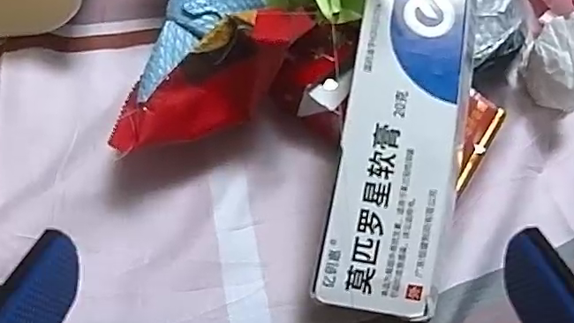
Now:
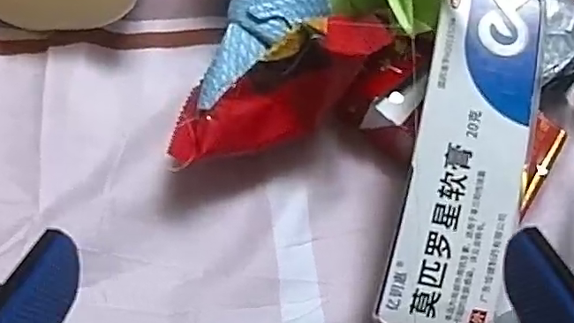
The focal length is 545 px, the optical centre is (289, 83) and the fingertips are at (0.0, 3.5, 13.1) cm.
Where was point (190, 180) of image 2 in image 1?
[133, 171]
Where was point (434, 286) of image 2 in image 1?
[368, 262]
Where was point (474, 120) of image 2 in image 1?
[401, 100]
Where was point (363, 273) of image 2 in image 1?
[303, 253]
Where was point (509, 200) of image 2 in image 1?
[439, 176]
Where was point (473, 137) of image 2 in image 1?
[401, 117]
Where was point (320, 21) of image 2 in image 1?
[250, 13]
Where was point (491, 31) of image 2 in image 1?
[416, 14]
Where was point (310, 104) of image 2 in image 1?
[243, 93]
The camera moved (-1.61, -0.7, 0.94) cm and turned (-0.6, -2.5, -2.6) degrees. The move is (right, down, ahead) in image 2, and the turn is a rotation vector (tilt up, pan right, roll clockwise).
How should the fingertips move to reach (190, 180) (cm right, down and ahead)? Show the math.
Same point in image 1: (133, 171)
Lens distortion: too large to triangulate
Depth by eye: about 20.9 cm
Right of the camera = (x - centre x) * depth / focal length = (190 - 289) * 20.9 / 545 = -3.8 cm
Down from the camera = (y - centre y) * depth / focal length = (180 - 83) * 20.9 / 545 = 3.7 cm
Offset = (right, down, depth) - fingertips = (-3.8, 3.7, 20.9) - (0.0, 3.5, 13.1) = (-3.8, 0.2, 7.8) cm
If I closed now, would that point be between the fingertips? no
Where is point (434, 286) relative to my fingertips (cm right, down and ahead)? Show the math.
Same point in image 1: (368, 262)
Lens distortion: too large to triangulate
Depth by eye: about 16.8 cm
Right of the camera: about 4.8 cm
Down from the camera: about 6.7 cm
Offset = (right, down, depth) - fingertips = (4.8, 6.7, 16.8) - (0.0, 3.5, 13.1) = (4.8, 3.2, 3.7) cm
If I closed now, would that point be between the fingertips? no
